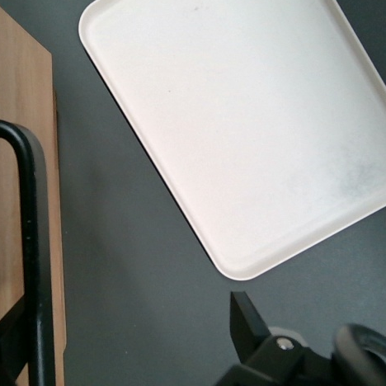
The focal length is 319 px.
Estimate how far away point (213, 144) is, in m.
0.383
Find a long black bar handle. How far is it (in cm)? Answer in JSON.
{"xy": [33, 237], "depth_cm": 12.3}
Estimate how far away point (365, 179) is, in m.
0.371
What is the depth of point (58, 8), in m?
0.384
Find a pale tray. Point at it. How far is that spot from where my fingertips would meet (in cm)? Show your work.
Where the fingertips would meet: pixel (133, 297), depth: about 15.5 cm
Pale tray: pixel (247, 114), depth: about 37.7 cm
Ahead = object depth - fingertip depth = 37.7 - 15.5 = 22.2 cm
Right of the fingertips: about 12.2 cm
Down from the fingertips: about -14.1 cm
Straight-line distance = sqrt(ahead^2 + right^2 + down^2) = sqrt(22.2^2 + 12.2^2 + (-14.1)^2) = 29.0 cm
